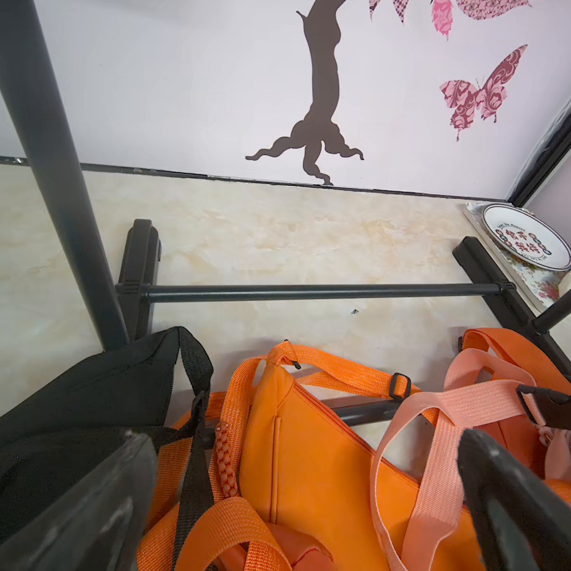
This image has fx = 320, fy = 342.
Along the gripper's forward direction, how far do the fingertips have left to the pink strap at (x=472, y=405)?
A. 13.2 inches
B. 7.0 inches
B

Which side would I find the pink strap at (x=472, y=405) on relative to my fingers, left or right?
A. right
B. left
A

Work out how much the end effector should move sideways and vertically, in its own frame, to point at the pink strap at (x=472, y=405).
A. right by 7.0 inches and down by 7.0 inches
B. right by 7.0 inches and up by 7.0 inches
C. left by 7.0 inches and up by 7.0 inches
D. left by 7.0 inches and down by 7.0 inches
A

